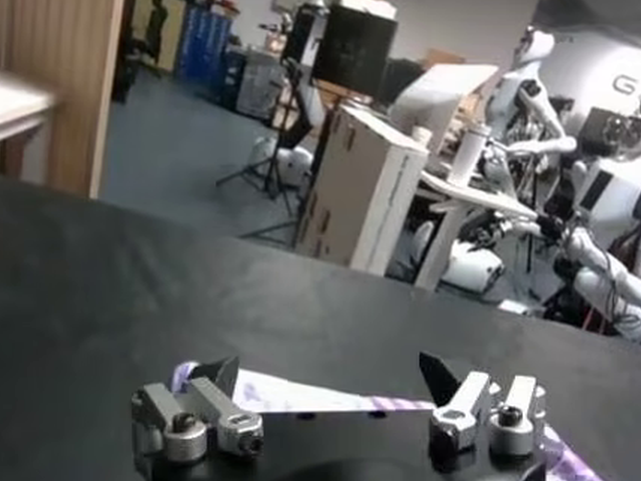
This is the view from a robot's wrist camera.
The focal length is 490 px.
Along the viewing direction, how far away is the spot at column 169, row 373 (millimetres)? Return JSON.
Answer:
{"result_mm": 342}
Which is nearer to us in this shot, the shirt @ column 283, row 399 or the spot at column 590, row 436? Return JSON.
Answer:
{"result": "shirt @ column 283, row 399"}
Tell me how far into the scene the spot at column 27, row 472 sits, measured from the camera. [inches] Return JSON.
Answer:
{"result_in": 9.4}
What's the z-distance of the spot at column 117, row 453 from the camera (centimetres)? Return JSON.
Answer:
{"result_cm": 27.1}
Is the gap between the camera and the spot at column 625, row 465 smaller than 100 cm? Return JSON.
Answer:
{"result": true}
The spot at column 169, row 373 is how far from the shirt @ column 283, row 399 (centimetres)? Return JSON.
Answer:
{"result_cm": 8.5}
